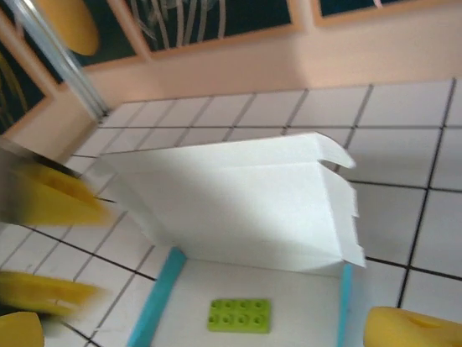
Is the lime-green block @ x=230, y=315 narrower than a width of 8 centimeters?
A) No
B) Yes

B)

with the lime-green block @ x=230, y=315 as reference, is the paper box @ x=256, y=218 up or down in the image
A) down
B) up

B)

